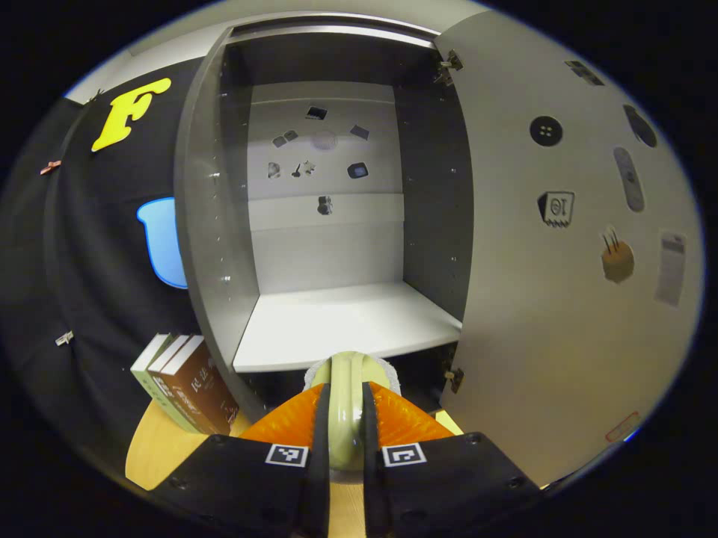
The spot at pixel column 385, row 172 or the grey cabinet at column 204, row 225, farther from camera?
the spot at pixel column 385, row 172
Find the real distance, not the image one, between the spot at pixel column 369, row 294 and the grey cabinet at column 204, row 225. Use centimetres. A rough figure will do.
about 38 cm
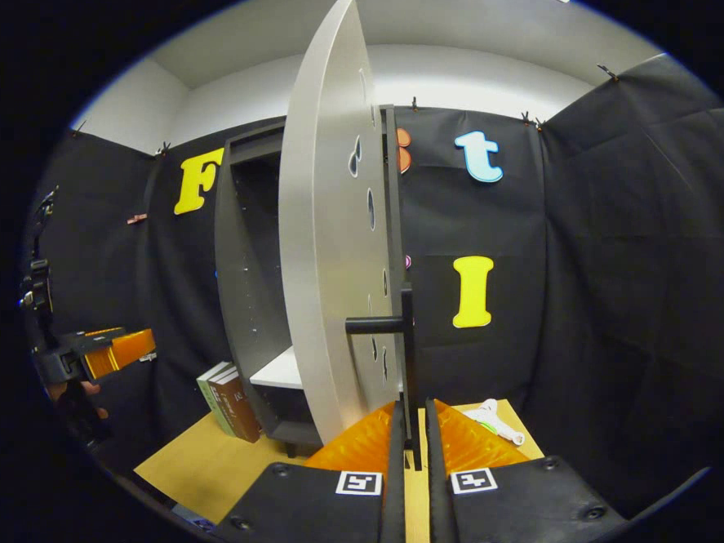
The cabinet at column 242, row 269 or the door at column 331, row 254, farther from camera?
the cabinet
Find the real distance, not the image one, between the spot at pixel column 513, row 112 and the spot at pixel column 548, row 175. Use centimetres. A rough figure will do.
about 38 cm
